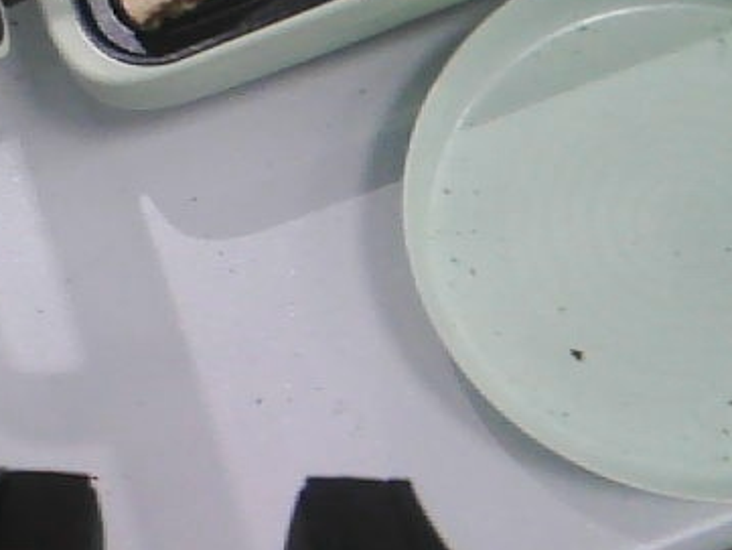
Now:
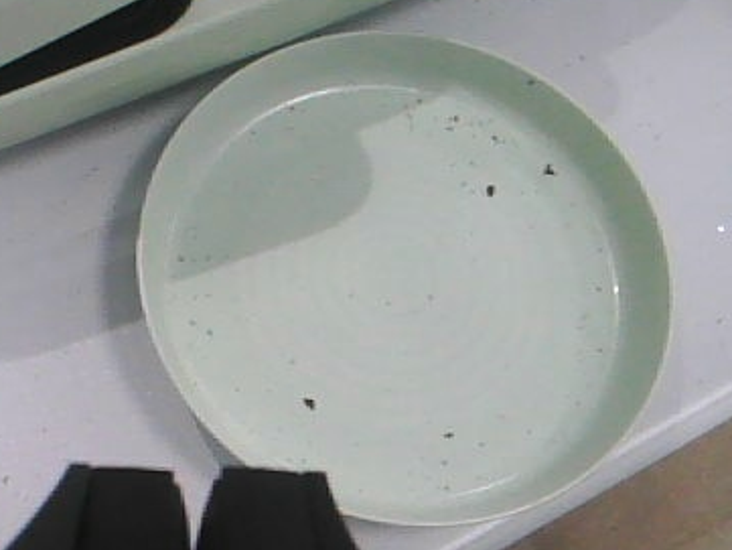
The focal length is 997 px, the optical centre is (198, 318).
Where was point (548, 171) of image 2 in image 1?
out of view
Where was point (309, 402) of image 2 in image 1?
[577, 354]
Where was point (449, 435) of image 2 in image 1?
out of view
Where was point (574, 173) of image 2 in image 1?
out of view
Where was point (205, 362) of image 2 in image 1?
[466, 301]
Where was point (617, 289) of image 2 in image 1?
out of view
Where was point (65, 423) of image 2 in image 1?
[318, 351]
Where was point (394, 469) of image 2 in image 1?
[664, 431]
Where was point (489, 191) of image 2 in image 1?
out of view
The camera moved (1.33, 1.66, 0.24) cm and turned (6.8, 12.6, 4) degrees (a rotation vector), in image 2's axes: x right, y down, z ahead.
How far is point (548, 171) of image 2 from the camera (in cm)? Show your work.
Same point in image 1: out of view, so can't triangulate
Depth ≈ 38.7 cm
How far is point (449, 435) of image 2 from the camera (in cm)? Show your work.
Same point in image 1: out of view, so can't triangulate
Depth ≈ 34.7 cm
